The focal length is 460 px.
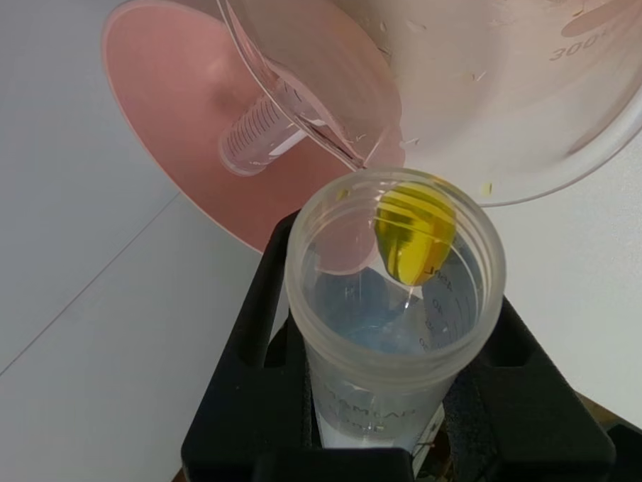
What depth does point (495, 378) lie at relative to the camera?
7.5 cm

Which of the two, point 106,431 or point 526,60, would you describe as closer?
point 526,60

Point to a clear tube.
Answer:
(255, 135)

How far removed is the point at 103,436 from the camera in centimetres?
50.1

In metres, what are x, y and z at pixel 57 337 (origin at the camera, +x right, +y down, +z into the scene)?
(-0.214, 0.078, 0.373)

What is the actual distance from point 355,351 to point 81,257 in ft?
1.103

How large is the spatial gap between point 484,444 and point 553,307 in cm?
24.9

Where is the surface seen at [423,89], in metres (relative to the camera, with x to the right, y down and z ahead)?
(0.051, -0.074, 0.224)

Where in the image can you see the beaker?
[553,96]

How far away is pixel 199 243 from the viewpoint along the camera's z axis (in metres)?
0.489

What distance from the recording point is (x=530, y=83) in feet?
0.611

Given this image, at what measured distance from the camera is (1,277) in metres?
0.299

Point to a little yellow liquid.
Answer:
(415, 234)

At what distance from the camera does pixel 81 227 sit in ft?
1.114

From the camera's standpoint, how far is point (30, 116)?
262mm

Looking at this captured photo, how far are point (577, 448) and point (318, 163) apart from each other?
8.73 inches

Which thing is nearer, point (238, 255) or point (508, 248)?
point (508, 248)

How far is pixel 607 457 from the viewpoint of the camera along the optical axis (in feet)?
0.207

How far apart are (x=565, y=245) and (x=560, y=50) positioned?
0.112m

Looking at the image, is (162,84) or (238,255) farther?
(238,255)
